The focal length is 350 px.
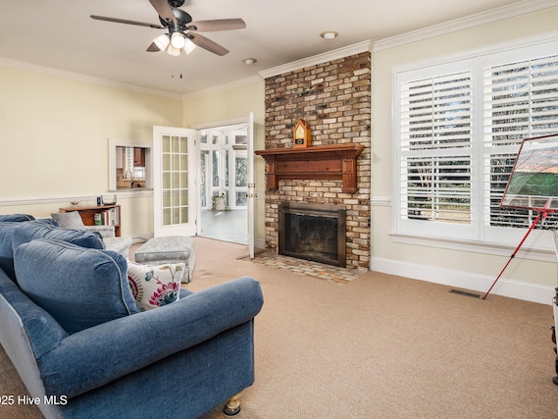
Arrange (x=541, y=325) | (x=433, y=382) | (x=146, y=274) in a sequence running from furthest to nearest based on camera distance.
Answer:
1. (x=541, y=325)
2. (x=433, y=382)
3. (x=146, y=274)

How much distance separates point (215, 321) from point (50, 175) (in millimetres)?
5164

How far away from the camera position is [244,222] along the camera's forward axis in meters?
9.27

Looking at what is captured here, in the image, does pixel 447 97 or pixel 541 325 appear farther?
pixel 447 97

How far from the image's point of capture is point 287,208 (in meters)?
5.23

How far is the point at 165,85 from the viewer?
6386mm

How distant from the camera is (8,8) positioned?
11.4 feet

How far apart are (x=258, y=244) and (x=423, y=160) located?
117 inches

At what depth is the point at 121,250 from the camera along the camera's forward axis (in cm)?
378

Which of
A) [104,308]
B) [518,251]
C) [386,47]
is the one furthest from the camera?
[386,47]

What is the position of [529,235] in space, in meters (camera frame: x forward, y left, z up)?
(3.31, -2.40, -0.24)

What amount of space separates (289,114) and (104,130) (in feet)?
10.5

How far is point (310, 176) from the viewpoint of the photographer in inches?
194

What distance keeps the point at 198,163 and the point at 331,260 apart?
370 cm

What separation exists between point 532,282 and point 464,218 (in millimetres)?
857

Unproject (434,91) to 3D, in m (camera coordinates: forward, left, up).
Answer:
(3.84, -1.72, 1.30)

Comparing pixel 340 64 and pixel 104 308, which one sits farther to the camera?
pixel 340 64

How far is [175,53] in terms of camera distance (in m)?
3.38

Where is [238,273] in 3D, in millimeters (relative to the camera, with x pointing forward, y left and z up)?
(4425, 495, -791)

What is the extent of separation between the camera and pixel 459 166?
12.1ft

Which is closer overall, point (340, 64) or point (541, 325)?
point (541, 325)

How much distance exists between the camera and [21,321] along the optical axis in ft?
3.92

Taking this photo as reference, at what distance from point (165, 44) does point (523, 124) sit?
3438 mm
